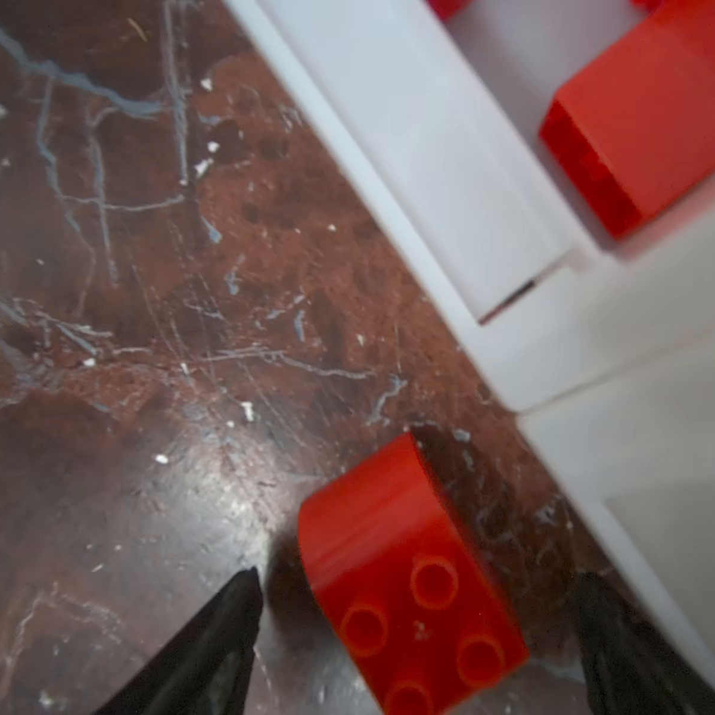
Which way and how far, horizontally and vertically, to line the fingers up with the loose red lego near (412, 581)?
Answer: 0.1 centimeters right, then 1.7 centimeters up.
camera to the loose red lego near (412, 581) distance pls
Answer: 7.7 centimeters.
